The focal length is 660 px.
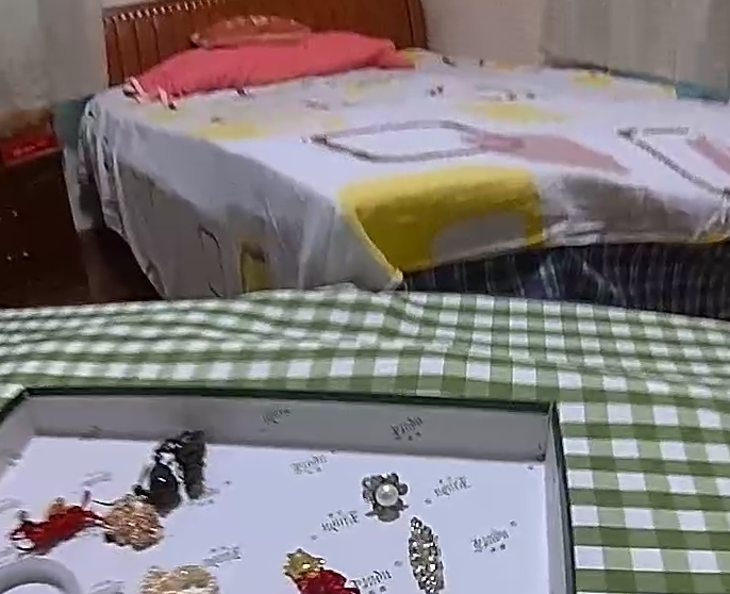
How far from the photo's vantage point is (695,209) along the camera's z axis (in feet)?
2.620

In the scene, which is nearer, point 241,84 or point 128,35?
point 241,84

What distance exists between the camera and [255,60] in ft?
6.835

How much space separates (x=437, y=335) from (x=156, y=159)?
2.960 ft

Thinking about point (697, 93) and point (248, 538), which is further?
point (697, 93)

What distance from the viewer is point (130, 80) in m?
2.144

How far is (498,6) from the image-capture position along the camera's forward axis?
2.383 metres

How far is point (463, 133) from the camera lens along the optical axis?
87.6 centimetres

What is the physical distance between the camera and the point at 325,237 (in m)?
0.606

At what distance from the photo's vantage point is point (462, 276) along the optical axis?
0.648 meters

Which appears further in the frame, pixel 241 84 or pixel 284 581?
pixel 241 84

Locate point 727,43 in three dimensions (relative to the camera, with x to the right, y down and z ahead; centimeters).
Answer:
(95.6, -76.8, 151.6)

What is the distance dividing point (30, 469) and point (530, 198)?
0.521 m

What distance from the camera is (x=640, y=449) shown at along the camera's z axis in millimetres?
335

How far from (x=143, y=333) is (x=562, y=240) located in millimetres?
433

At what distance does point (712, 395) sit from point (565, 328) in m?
0.158

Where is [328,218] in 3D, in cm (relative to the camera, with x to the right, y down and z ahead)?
(-3.4, -7.3, 59.8)

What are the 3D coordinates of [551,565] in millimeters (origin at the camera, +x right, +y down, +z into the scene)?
(81, 113, 254)

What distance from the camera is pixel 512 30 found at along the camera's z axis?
2.342m

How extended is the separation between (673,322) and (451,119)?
0.579 meters

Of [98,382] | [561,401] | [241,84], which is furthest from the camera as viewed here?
[241,84]

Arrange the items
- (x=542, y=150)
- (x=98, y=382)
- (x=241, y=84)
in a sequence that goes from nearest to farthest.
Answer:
(x=98, y=382), (x=542, y=150), (x=241, y=84)

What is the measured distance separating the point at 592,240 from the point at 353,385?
0.420 m
